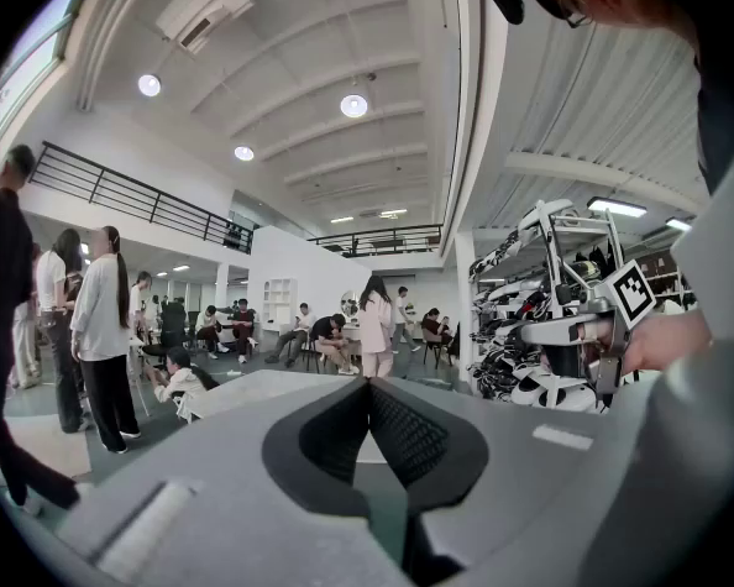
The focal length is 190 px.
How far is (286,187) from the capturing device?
687.7 cm

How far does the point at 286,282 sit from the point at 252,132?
494.5cm

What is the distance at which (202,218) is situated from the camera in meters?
3.796

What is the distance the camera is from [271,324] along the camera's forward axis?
438.0 cm

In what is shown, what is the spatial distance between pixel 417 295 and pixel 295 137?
6365mm

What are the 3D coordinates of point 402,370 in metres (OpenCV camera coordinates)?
(0.678, 1.488, 3.444)

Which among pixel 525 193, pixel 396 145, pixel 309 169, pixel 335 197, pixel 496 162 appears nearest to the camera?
pixel 496 162

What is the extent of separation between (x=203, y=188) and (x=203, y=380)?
5.489 metres

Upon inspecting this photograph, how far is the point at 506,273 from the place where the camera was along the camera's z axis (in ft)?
6.807

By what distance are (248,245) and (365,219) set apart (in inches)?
222.23

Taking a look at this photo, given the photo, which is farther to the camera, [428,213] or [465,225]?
[428,213]

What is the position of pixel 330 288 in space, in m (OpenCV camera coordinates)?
(-0.896, -0.120, 4.523)

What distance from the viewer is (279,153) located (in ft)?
17.262

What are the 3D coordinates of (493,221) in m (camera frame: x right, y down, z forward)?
(2.309, -1.291, 2.876)

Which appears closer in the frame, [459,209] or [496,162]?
[496,162]

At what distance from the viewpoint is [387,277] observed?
6.075 m

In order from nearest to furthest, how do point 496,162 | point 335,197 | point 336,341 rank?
point 496,162 < point 336,341 < point 335,197

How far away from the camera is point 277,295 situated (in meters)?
4.761

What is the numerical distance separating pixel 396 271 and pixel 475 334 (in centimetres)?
359.7

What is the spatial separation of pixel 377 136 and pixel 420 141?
4.768 ft

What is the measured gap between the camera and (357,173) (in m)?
6.359

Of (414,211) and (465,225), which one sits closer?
(465,225)

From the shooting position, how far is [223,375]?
258.6cm
